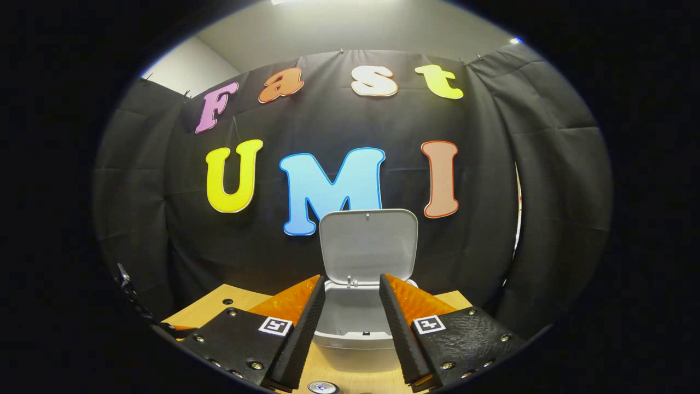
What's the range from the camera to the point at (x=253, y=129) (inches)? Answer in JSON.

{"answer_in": 21.2}

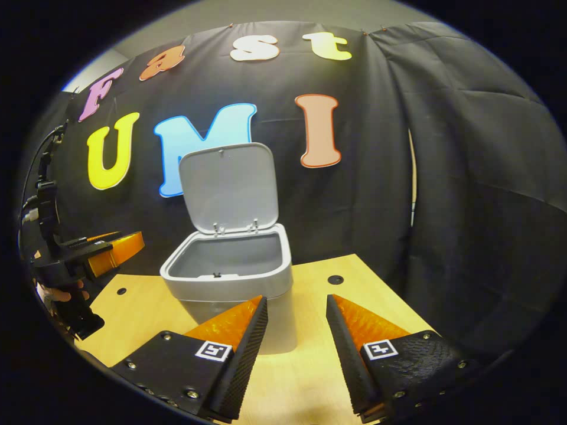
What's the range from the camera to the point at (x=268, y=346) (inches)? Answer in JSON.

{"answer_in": 10.9}

